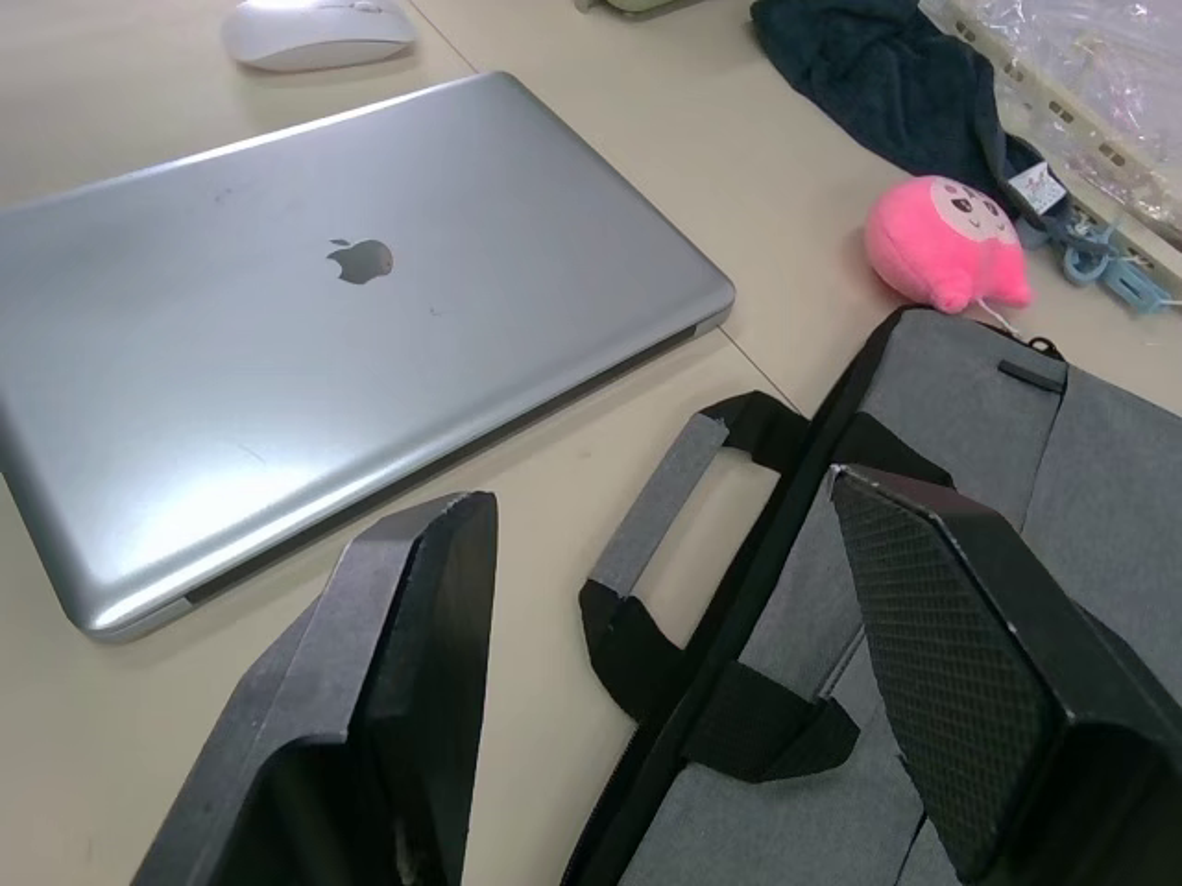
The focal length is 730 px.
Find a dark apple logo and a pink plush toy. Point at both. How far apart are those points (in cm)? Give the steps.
Dark apple logo: pixel (366, 259), depth ≈ 35.6 cm
Pink plush toy: pixel (942, 240), depth ≈ 38.1 cm
Offset across the image ≈ 29.7 cm
Depth offset = 38.1 - 35.6 = 2.5 cm
Straight-line distance = sqrt(offset across the image^2 + depth offset^2) = sqrt(29.7^2 + 2.5^2) = 29.8 cm
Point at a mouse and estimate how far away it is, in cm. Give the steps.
Position in the image: (272, 35)
Opposite edges: (222, 35), (414, 35)
Apparent span = 414 - 222 = 192 px
Actual span ≈ 11.3 cm
Distance from the camera = focal length * actual span / apparent span = 730 * 11.3 / 192 = 43.0 cm
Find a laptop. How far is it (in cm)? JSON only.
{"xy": [255, 331], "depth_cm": 32.3}
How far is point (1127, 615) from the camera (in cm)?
29.5
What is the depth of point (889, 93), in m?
0.496
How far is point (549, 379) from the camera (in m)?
0.332
